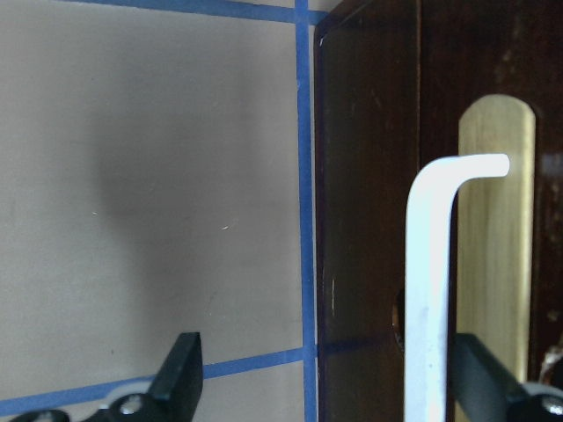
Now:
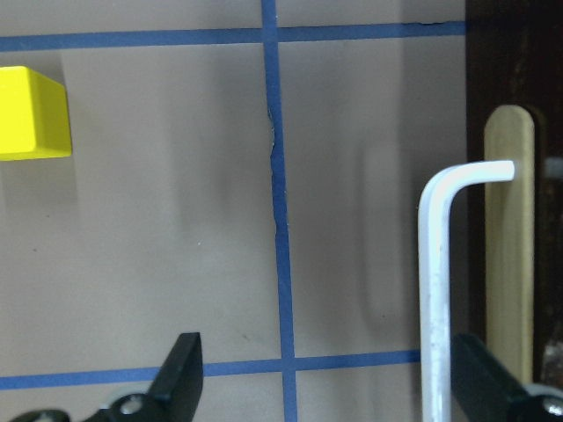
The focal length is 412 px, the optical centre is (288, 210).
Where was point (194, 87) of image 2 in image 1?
out of view
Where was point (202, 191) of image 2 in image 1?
out of view
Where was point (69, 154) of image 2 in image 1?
out of view
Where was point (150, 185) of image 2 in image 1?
out of view
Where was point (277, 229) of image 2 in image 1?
out of view
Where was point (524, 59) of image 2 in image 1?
moved
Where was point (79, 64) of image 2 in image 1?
out of view
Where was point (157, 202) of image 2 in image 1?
out of view
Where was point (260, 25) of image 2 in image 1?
out of view
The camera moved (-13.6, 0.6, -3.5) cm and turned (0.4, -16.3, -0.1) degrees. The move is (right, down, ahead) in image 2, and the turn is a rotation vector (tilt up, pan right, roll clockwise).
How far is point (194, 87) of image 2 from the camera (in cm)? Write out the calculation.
Same point in image 1: out of view, so can't triangulate
Estimated depth ≈ 28.9 cm
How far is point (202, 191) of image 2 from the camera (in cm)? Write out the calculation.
Same point in image 1: out of view, so can't triangulate
Estimated depth ≈ 29.6 cm
